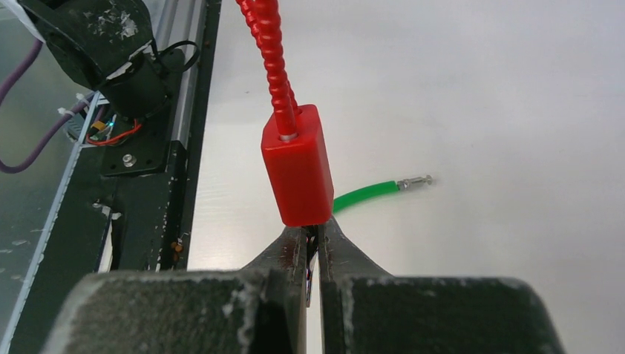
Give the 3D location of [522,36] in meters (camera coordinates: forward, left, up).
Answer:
(0.403, -0.268, 0.179)

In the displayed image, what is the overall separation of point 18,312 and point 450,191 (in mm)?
406

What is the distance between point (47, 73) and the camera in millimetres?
453

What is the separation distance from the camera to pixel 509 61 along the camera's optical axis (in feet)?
1.259

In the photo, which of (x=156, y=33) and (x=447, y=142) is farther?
(x=156, y=33)

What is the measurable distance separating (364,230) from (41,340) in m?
0.290

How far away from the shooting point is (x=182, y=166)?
13.99 inches

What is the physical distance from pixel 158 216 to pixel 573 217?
15.32 inches

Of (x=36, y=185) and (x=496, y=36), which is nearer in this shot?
(x=36, y=185)

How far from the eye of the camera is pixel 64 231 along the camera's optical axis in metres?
0.318

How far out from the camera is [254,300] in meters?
0.035

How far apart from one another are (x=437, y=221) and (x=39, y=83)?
0.546 m

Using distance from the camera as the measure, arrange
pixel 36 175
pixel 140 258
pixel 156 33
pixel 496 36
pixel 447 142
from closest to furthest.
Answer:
pixel 140 258 → pixel 447 142 → pixel 36 175 → pixel 496 36 → pixel 156 33

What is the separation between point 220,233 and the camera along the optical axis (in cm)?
30.6

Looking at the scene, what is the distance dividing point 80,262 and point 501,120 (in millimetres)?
448

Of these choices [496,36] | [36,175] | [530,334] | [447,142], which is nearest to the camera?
[530,334]

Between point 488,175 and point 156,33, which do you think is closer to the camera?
point 488,175

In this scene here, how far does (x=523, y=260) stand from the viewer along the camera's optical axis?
0.267 m

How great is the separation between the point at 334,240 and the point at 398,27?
1.365 feet

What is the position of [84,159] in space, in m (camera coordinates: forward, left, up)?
(0.361, 0.258, 0.019)

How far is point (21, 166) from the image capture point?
1.197 ft

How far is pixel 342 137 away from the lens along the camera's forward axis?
35.0 centimetres

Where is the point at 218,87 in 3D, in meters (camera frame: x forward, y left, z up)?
(0.407, 0.119, 0.113)
